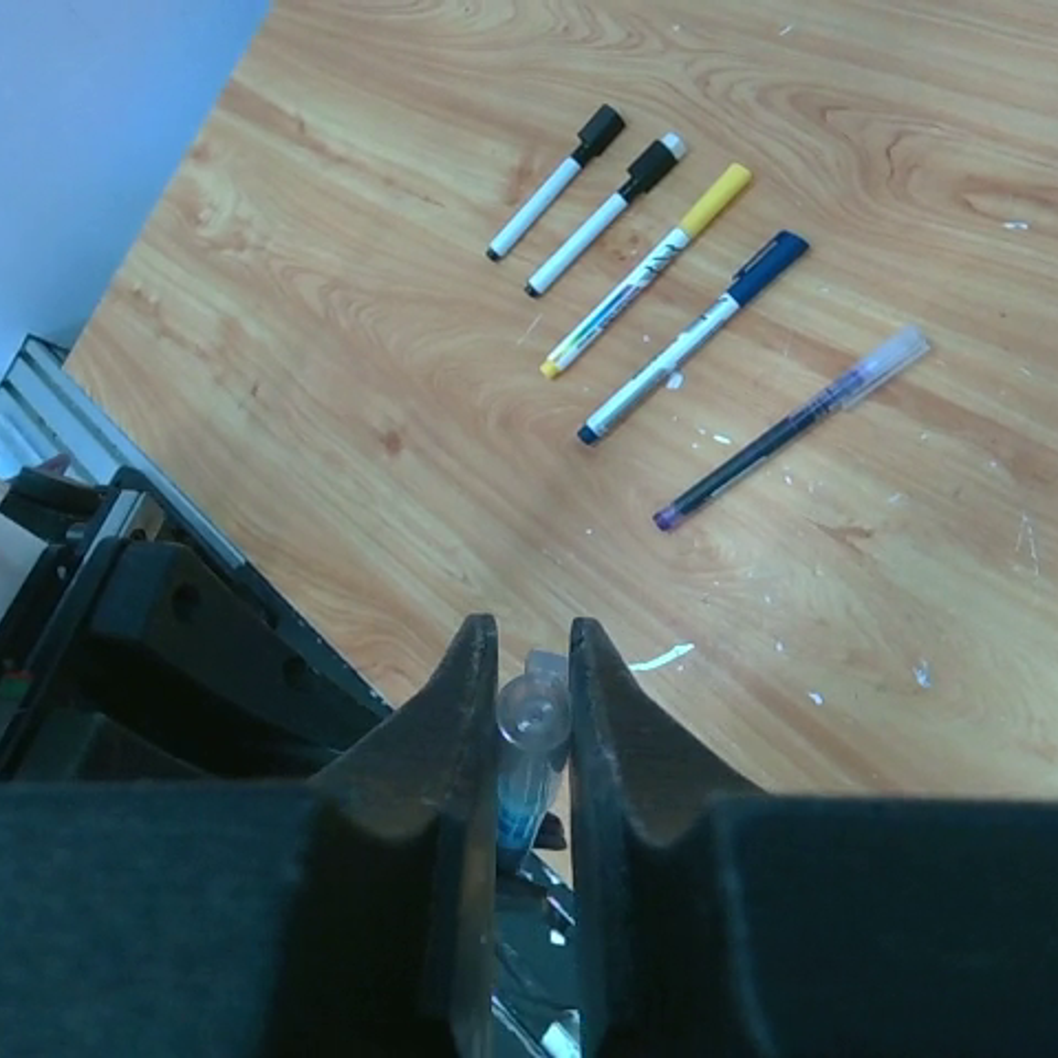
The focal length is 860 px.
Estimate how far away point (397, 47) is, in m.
0.577
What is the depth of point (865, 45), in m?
0.414
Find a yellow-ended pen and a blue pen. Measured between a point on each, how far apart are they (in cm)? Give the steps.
Yellow-ended pen: at (735, 177), depth ≈ 42.1 cm
Blue pen: at (779, 254), depth ≈ 40.0 cm
Offset across the image ≈ 4.7 cm
Depth offset = 42.1 - 40.0 = 2.1 cm
Distance = √(offset across the image² + depth offset²) = √(4.7² + 2.1²) = 5.1 cm
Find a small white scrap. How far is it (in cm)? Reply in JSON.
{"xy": [686, 649], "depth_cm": 39.1}
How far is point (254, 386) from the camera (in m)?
0.571
